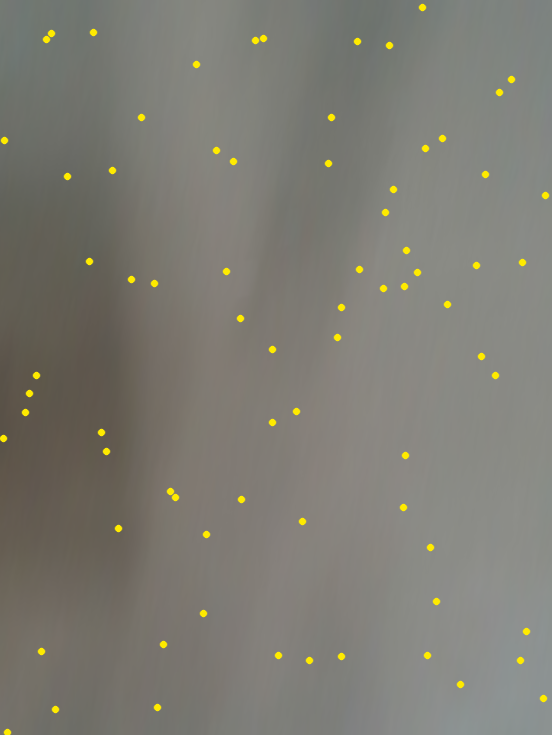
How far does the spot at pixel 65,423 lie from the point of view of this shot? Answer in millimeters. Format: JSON {"result_mm": 379}
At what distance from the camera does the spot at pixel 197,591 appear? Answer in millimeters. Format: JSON {"result_mm": 353}
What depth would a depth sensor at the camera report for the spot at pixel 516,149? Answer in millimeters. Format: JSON {"result_mm": 321}
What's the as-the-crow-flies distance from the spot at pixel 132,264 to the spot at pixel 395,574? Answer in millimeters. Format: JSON {"result_mm": 173}
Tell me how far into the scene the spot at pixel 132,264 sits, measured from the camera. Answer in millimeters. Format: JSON {"result_mm": 371}
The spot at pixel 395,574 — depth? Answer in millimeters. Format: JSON {"result_mm": 326}
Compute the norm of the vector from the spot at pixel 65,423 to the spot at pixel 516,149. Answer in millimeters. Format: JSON {"result_mm": 216}
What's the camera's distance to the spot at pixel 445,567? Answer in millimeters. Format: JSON {"result_mm": 320}
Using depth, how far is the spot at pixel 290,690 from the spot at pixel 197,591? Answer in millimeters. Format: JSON {"result_mm": 58}
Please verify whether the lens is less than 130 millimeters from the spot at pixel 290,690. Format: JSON {"result": false}
